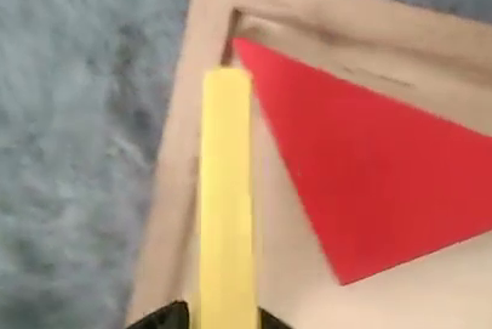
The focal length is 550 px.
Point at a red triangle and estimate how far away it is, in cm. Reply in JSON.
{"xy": [370, 213], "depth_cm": 14.7}
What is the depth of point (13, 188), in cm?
17.0
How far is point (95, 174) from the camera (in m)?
0.164
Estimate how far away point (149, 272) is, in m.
0.165
